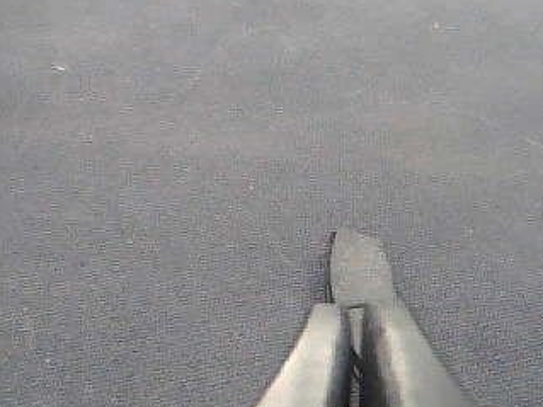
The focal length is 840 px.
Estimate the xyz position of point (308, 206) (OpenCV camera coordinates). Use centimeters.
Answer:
(2.1, 0.2, 48.0)

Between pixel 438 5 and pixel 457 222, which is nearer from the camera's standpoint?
pixel 457 222

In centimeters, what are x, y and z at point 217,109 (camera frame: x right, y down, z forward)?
(-3.5, -6.1, 54.8)

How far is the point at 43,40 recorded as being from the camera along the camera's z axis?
0.602 m

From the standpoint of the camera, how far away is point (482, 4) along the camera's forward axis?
670mm

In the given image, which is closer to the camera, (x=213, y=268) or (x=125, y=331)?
(x=125, y=331)

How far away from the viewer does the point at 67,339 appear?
40.7cm

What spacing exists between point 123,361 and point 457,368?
6.10 inches

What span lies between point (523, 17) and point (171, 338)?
413 mm

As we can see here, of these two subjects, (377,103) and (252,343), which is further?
(377,103)

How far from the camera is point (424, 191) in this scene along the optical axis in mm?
494

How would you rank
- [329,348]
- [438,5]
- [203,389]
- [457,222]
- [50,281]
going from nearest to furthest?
1. [329,348]
2. [203,389]
3. [50,281]
4. [457,222]
5. [438,5]

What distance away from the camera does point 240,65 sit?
1.931 ft

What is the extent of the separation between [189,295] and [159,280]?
1.8 centimetres

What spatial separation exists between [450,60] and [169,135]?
0.715 feet

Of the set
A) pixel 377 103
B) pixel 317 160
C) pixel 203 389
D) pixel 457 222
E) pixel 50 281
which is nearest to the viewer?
pixel 203 389

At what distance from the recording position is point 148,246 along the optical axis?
0.453 m

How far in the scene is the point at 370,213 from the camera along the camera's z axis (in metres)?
0.477

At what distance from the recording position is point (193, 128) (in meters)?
0.531

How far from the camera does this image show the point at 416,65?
59.8cm

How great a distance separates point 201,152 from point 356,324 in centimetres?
40.5

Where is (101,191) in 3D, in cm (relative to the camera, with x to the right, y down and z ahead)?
(-9.5, -0.7, 48.5)

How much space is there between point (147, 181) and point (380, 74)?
0.192m
